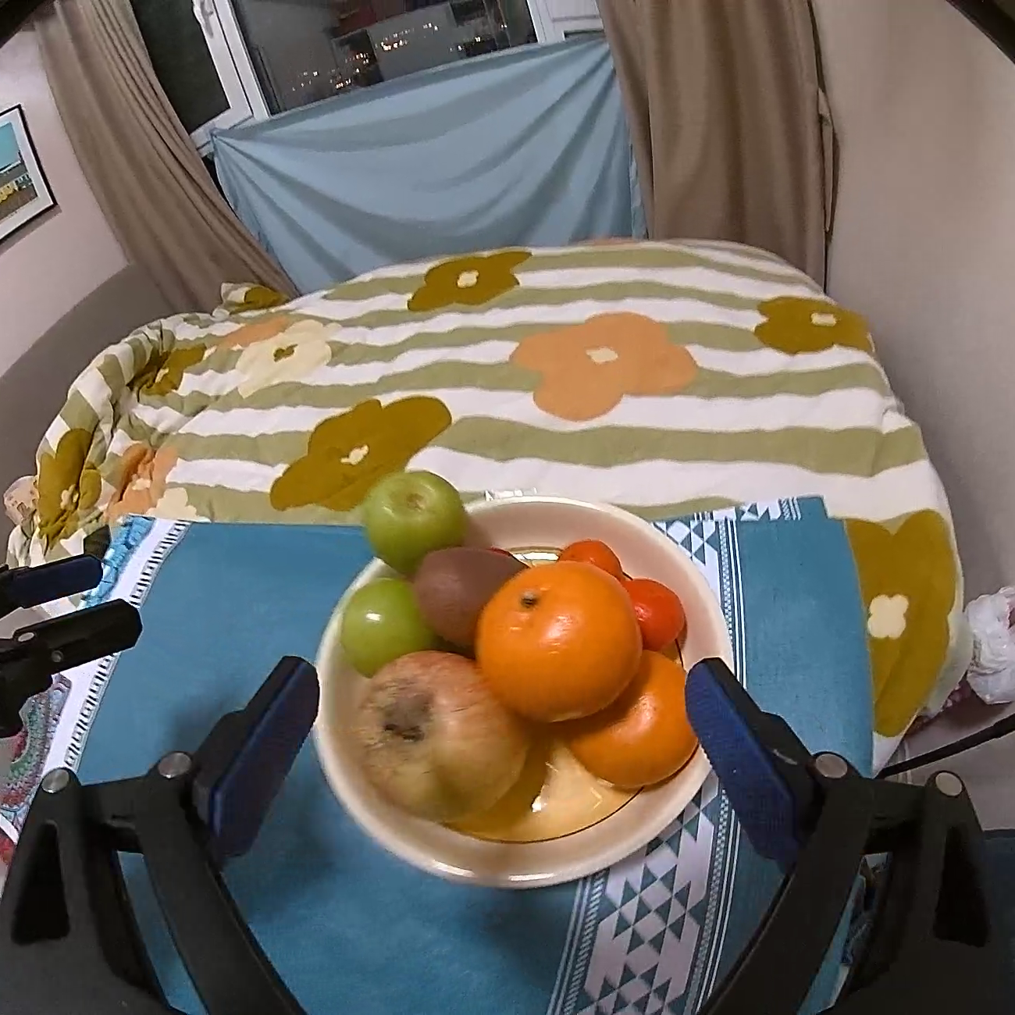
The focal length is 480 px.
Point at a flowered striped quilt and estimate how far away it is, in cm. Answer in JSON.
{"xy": [646, 379], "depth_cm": 65.2}
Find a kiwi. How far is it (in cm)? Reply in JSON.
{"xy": [456, 579], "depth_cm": 20.3}
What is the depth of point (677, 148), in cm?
82.1
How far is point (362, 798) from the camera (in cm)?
18.3
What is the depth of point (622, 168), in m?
1.026
